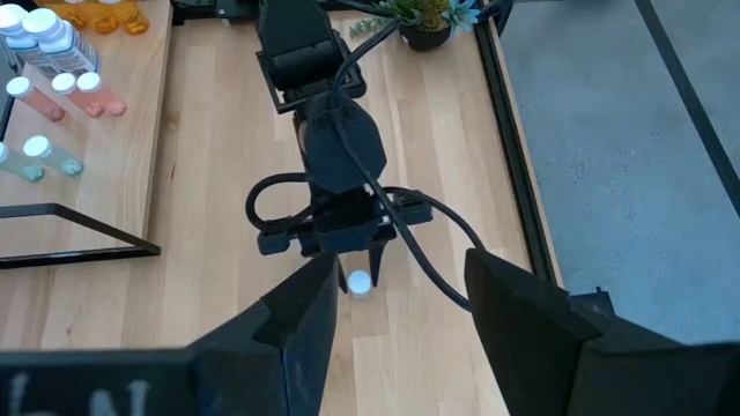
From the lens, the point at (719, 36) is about 174.9 cm away.
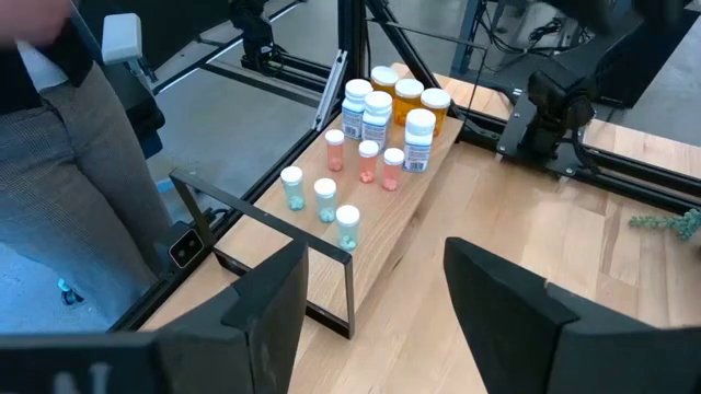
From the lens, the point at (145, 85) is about 113.3 cm away.
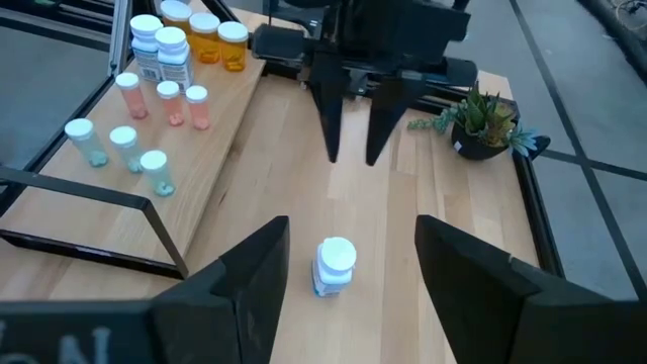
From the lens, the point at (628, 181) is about 196.3 cm away.
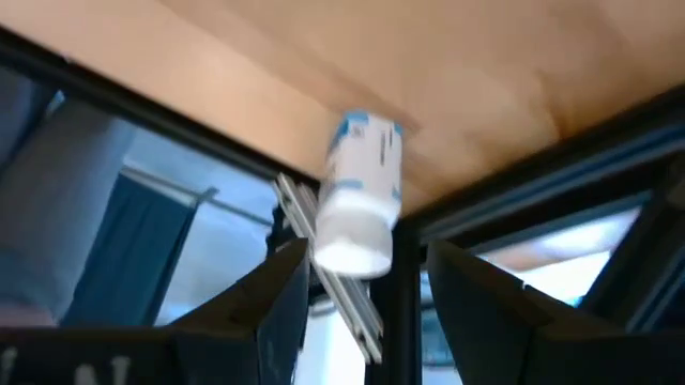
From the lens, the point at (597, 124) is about 18.4 cm away.
